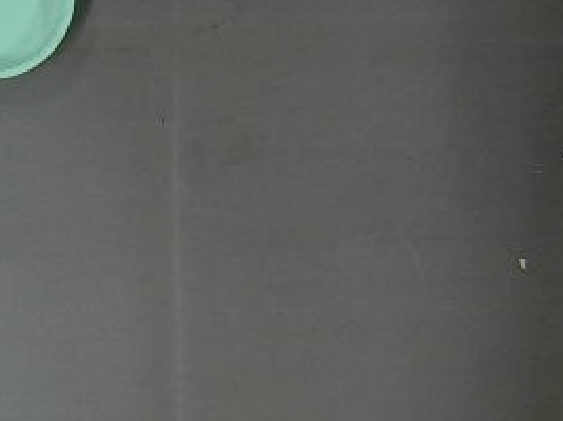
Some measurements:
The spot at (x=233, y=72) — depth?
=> 16.5 in
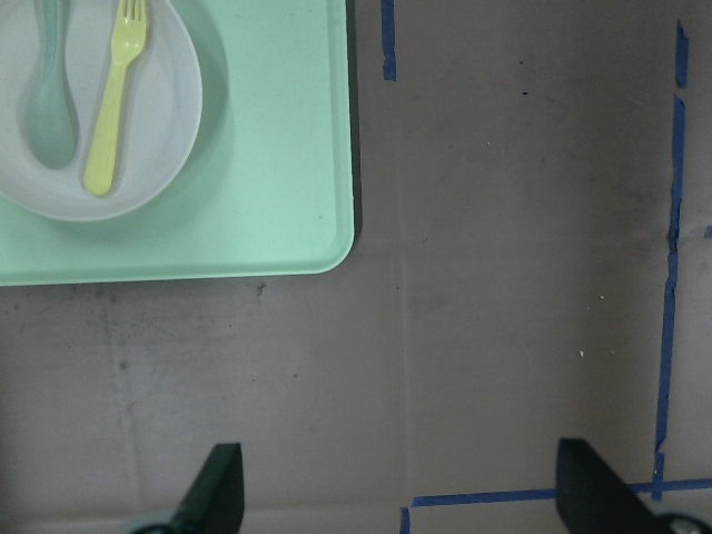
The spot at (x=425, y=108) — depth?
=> 16.2 in
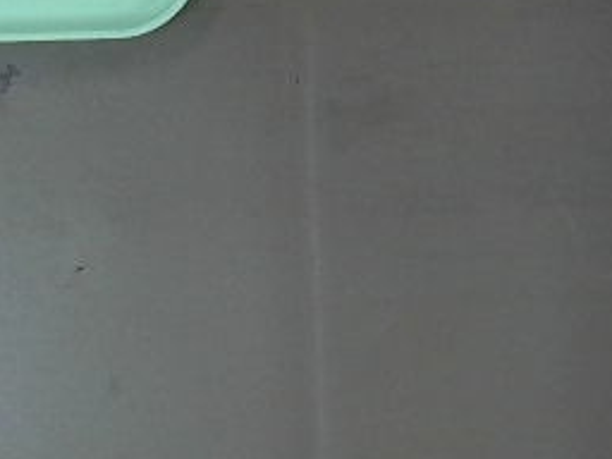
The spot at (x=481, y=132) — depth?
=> 17.9 in
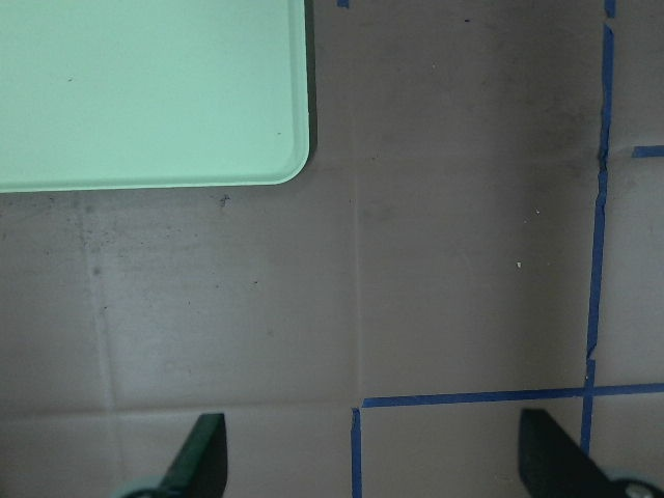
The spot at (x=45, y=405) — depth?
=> 18.6 in
